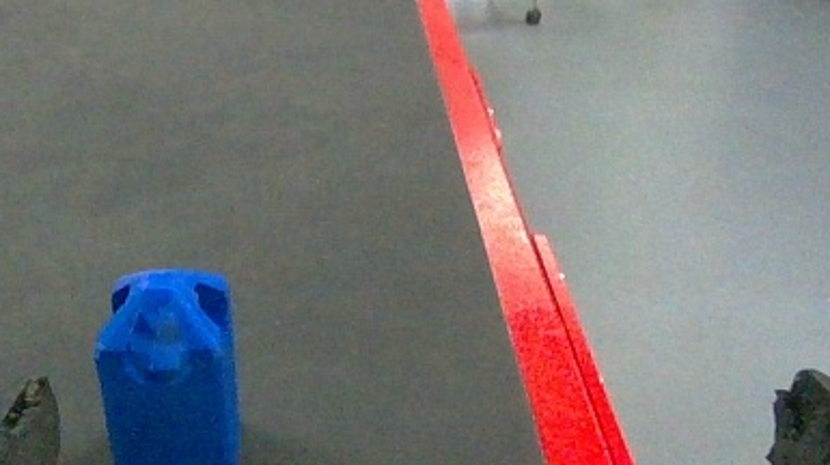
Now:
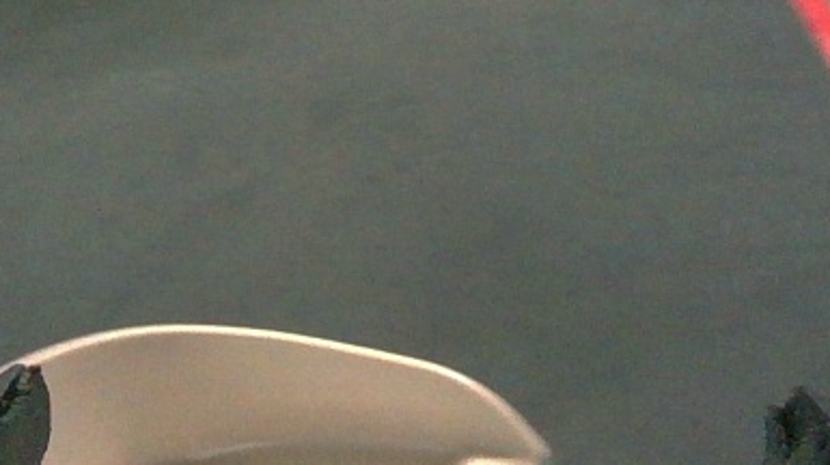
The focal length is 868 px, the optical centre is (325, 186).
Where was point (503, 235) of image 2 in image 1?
[120, 101]
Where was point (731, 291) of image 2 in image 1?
[289, 139]
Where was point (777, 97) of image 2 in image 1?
[373, 30]
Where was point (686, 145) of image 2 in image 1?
[292, 54]
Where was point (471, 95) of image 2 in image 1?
[127, 12]
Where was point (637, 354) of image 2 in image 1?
[200, 173]
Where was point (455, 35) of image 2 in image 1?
out of view
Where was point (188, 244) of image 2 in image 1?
out of view
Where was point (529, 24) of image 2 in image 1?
out of view
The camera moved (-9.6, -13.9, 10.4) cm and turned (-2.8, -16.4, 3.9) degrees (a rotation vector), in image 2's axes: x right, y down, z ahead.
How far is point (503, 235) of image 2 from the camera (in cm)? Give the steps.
Match in image 1: (120, 101)
Lens distortion: small
Corrected for the turn = (120, 101) rotated by (2.8, 16.4, -3.9) degrees = (365, 66)
Shift in y = 66 - 235 = -169 px
Pixels from centre = 66 - 186 = -120 px
Depth = (focal length × move down - pixels from centre × move ahead) / shift = (868 × (-13.9) - (-120) × 10.4) / (-169) = (-12065.2 - (-1248)) / (-169) = -10817.2 / (-169) = 64.0 cm
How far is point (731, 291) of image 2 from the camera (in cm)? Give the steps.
Match in image 1: (289, 139)
Lens distortion: small
Corrected for the turn = (289, 139) rotated by (2.8, 16.4, -3.9) degrees = (537, 88)
Shift in y = 88 - 291 = -203 px
Pixels from centre = 88 - 186 = -98 px
Depth = (focal length × move down - pixels from centre × move ahead) / shift = (868 × (-13.9) - (-98) × 10.4) / (-203) = (-12065.2 - (-1019.2)) / (-203) = -11046 / (-203) = 54.4 cm
